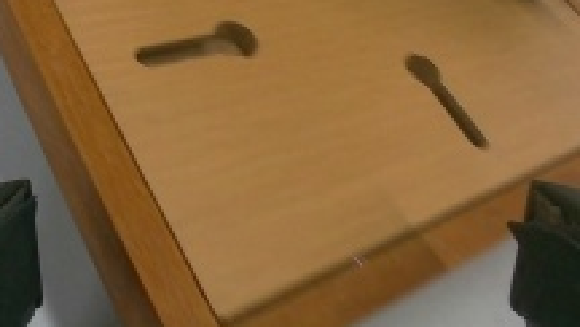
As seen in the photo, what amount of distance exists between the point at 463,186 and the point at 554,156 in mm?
32

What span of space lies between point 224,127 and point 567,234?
6.5 cm

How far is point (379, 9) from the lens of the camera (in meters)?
0.16

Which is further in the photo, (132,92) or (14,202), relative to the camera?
(132,92)

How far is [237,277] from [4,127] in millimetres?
71

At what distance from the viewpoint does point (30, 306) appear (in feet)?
0.28

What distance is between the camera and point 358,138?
0.13 metres

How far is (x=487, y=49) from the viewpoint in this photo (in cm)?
16.5

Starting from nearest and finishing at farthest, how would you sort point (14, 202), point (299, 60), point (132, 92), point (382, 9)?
point (14, 202) < point (132, 92) < point (299, 60) < point (382, 9)

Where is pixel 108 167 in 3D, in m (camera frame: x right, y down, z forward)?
(-0.033, 0.001, 0.104)

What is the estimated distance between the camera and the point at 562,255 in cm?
8.4

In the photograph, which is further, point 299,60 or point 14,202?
point 299,60

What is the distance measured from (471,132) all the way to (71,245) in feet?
0.33

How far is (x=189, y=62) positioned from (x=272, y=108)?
0.02 metres

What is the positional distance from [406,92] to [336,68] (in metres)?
0.02

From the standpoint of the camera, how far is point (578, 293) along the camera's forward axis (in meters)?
0.08

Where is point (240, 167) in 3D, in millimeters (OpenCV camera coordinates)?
(-10, 1, 116)

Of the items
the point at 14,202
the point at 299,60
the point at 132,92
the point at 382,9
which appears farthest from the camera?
the point at 382,9

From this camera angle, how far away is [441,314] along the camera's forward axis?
145mm

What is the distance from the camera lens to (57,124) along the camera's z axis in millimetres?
107

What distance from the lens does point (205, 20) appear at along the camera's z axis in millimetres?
132

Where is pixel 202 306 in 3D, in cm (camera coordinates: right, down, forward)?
(-1.5, 2.4, 9.8)

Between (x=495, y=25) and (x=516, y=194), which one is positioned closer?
(x=516, y=194)
